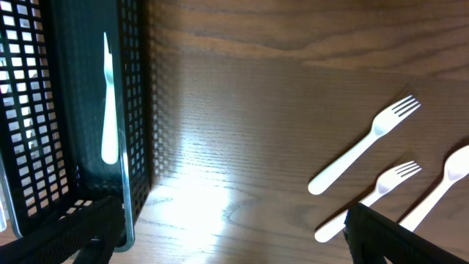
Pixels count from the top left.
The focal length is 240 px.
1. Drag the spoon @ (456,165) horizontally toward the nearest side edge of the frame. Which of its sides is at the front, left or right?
right
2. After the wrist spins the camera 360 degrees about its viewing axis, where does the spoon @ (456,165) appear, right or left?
right
